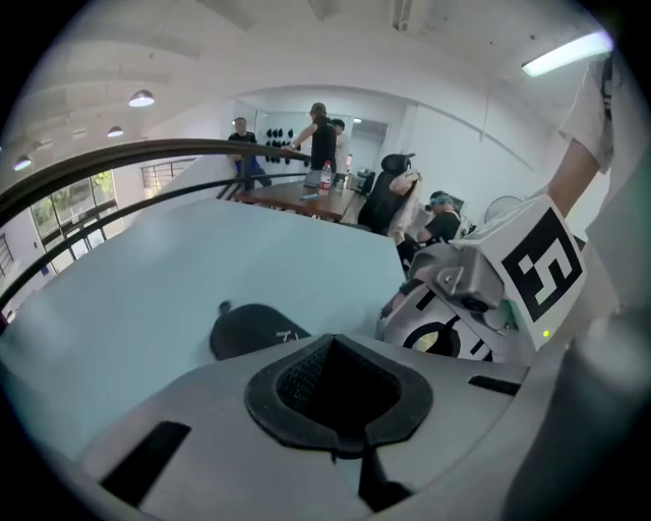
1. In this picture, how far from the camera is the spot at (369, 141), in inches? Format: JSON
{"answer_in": 153.6}
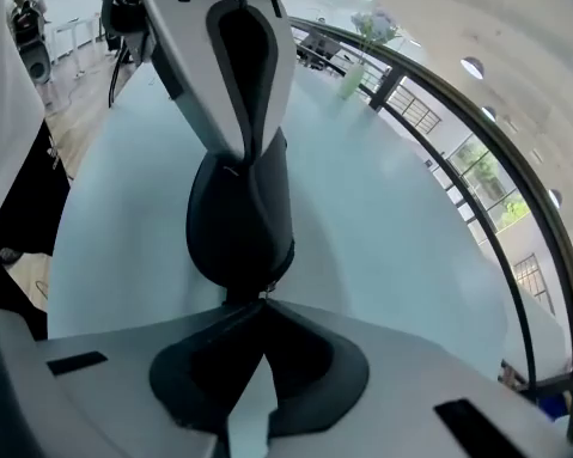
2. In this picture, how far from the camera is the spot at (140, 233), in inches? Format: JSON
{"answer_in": 4.5}
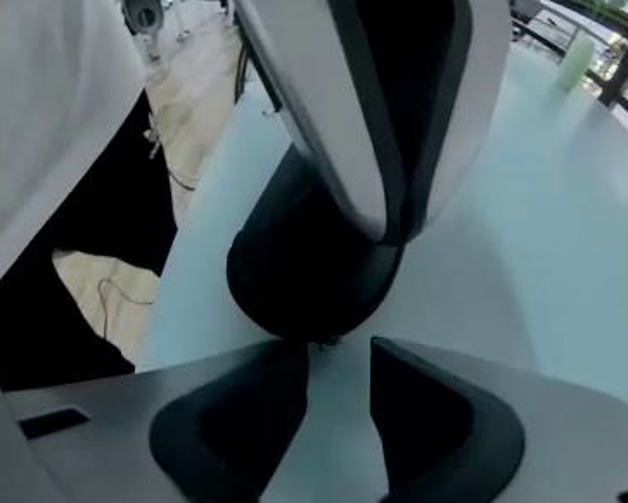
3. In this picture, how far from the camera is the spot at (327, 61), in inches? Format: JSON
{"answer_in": 2.4}
